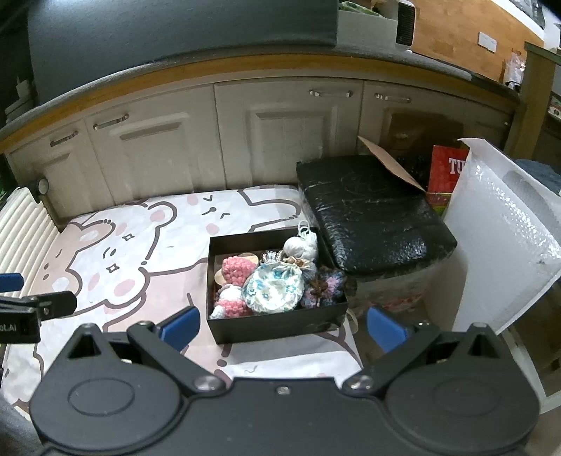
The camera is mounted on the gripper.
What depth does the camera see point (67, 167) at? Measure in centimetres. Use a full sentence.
The distance between the lens and point (67, 167) is 51.8 centimetres.

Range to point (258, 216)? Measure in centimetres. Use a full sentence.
The distance from the camera to point (258, 216) is 59.2 centimetres.

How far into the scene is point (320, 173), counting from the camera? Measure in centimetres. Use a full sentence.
Point (320, 173) has a depth from the camera of 57.3 centimetres.

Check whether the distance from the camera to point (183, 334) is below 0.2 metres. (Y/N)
Y

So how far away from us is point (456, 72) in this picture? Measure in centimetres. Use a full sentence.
From the lens, point (456, 72) is about 45.1 centimetres away.

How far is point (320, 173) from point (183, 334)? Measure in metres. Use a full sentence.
Measured point to point, point (320, 173) and point (183, 334) are 0.523 metres apart.

